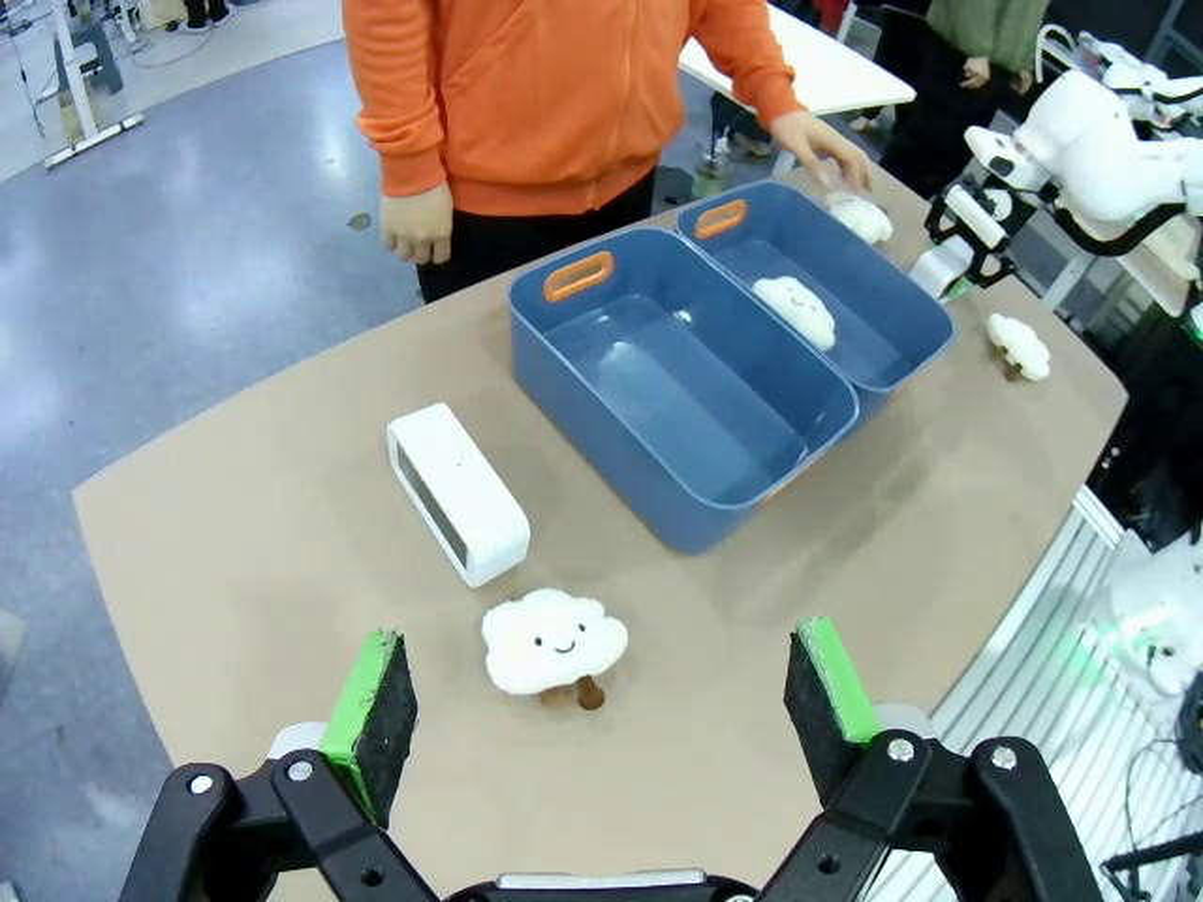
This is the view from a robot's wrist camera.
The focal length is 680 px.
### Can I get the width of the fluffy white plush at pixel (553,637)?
approximately 9.6 centimeters

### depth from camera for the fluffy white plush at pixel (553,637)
approximately 45.1 centimeters

